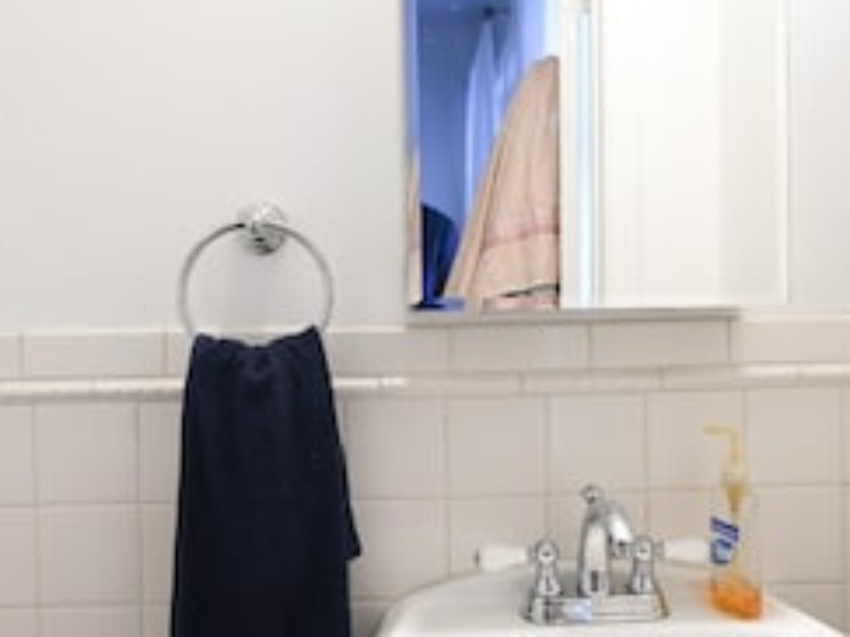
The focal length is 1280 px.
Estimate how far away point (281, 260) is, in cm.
127.7
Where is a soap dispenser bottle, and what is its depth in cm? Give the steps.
Position in the image: (732, 533)
Edges: (729, 428), (732, 614)
Size in pixels = sqrt((732 - 729)^2 + (614 - 428)^2) = 186 px
Physical size: about 17.4 cm
Distance from the camera = focal length * physical size / size in pixels = 1280 * 17.4 / 186 = 119.7 cm
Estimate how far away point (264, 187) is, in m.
1.274
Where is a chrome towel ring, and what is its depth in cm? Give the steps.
Position in the image: (264, 243)
Edges: (180, 267), (309, 243)
Size in pixels = sqrt((309 - 180)^2 + (267 - 243)^2) = 131 px
Physical size: about 12.9 cm
Distance from the camera = focal length * physical size / size in pixels = 1280 * 12.9 / 131 = 126.0 cm
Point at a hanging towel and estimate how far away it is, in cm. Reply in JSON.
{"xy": [260, 547], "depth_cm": 118.8}
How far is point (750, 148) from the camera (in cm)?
126.5
